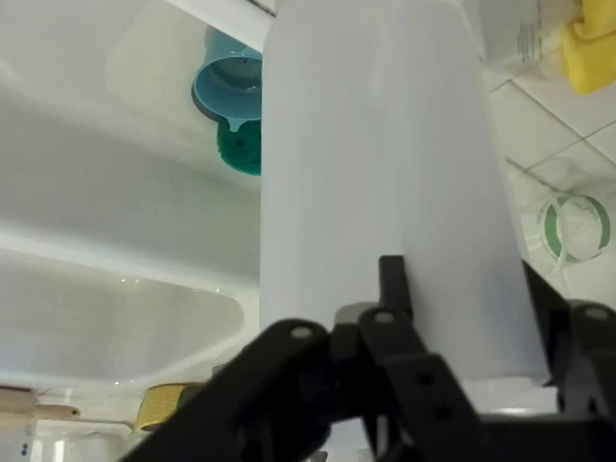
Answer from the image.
camera-to-point 556,231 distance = 53.8 cm
point 296,206 camera distance = 19.1 cm
true distance point 181,356 to point 131,40 = 53.4 cm
point 557,162 distance from lens = 48.4 cm
depth reading for point 342,56 = 20.4 cm
